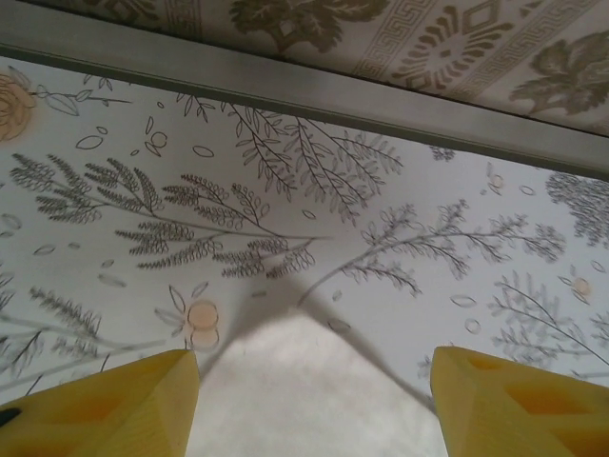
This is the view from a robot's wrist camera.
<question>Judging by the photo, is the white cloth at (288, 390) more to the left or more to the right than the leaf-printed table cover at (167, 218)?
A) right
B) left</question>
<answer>A</answer>
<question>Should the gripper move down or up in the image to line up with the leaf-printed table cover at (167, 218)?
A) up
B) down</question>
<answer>A</answer>
